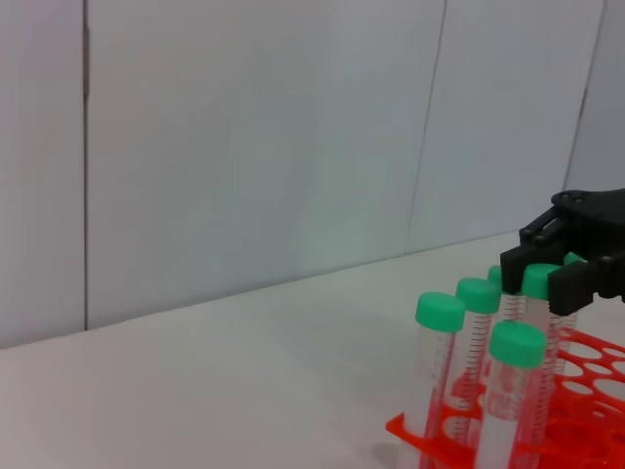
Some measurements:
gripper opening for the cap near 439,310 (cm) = 2
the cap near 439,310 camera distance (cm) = 26
